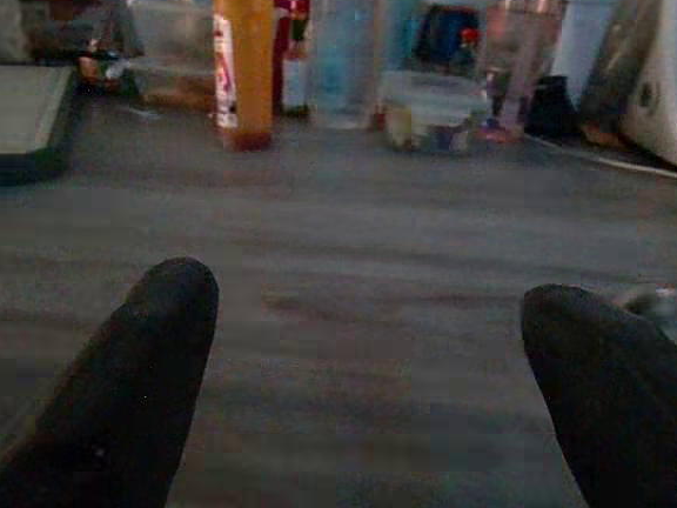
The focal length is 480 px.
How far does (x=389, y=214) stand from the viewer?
347 mm

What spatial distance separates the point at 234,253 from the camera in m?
0.279

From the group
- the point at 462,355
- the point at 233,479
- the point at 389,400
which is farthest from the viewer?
the point at 462,355

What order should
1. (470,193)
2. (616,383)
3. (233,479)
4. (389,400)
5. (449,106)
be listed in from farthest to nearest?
(449,106)
(470,193)
(389,400)
(233,479)
(616,383)

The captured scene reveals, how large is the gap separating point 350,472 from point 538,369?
0.090 m

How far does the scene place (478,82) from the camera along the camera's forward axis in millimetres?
550

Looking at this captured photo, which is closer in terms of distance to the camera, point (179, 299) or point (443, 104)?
point (179, 299)

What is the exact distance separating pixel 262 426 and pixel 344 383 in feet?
0.127

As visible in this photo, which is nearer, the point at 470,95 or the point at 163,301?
the point at 163,301

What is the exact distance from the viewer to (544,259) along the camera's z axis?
30.6 centimetres

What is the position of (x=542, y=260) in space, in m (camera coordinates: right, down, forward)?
(0.130, 0.004, 0.304)

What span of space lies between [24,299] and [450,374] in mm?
201

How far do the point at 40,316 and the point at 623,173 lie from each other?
1.695 ft

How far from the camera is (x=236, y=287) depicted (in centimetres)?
24.9

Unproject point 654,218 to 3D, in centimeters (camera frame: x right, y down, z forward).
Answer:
(25.8, -2.9, 38.7)

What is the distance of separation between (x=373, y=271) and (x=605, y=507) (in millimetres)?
207

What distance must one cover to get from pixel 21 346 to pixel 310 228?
0.173m

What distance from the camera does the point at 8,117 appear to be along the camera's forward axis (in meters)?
0.403

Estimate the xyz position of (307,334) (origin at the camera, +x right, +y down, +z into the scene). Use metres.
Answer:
(-0.015, 0.037, 0.221)

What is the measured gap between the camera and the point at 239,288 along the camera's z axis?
24.8cm

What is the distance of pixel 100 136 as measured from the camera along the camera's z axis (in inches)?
17.37

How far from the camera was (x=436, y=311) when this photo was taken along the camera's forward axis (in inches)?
9.67

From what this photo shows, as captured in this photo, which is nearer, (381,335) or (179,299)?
(179,299)
